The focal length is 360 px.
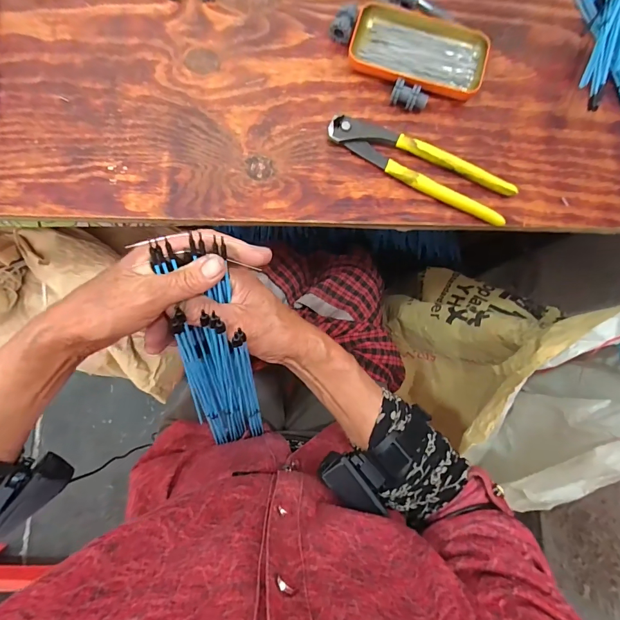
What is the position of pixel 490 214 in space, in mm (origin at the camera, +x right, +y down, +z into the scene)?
(186, -98, 375)

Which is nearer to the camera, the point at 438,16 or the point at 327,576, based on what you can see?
the point at 327,576

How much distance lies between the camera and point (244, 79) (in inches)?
15.76

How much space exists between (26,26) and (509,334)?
2.450 ft

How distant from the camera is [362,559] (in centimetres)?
25.5

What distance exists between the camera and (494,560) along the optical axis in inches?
9.67

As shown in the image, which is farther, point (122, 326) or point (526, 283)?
point (526, 283)

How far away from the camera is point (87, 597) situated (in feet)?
0.654

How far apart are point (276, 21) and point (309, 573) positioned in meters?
0.529

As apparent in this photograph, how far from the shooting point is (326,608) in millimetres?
198

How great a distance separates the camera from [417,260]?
980mm

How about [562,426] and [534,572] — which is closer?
[534,572]

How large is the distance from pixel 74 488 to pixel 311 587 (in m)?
1.185

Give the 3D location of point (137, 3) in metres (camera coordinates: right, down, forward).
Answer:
(-0.195, -0.347, 0.412)

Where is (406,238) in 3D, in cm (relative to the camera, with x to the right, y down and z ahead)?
(25.4, -18.8, 96.2)

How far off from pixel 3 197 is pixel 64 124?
9.8 centimetres

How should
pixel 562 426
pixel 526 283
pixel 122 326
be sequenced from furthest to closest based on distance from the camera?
pixel 526 283, pixel 562 426, pixel 122 326

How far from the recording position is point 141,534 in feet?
0.790

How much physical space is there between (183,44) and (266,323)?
33.9 cm

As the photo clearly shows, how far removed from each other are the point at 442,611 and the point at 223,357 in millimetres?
298

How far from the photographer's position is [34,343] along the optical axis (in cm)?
24.9

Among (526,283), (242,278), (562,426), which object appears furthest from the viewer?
(526,283)

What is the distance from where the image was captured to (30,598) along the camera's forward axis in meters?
0.184
